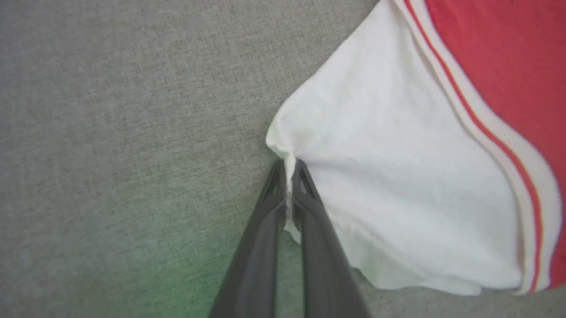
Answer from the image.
how about the sleeve seen at (398, 176), is it farther than 5 inches from the camera
(Y/N)
N
Calculate the distance from the sleeve seen at (398, 176) to the point at (222, 59). Give it in inches.
3.7 inches
Distance of the point at (222, 59) from the lens (inches)?
3.8 inches
Distance of the point at (387, 179) from the lens (inches)?
3.7 inches
